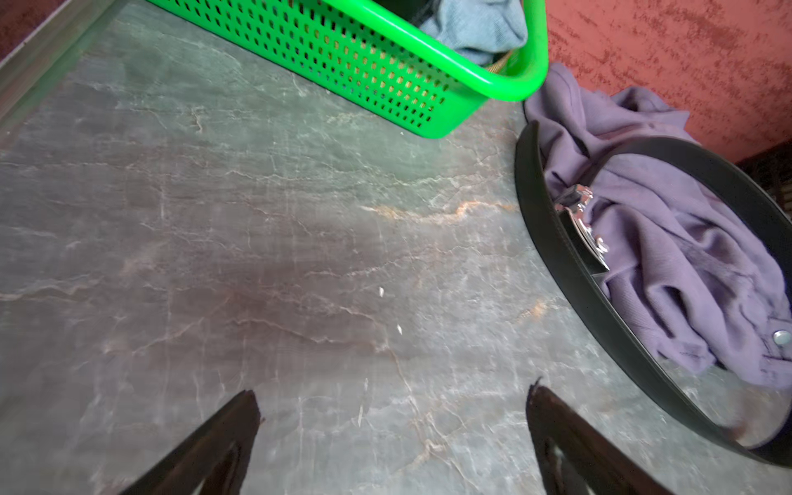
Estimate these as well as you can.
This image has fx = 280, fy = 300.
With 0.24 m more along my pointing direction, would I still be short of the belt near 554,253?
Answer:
no
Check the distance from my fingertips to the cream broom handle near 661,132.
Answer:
not found
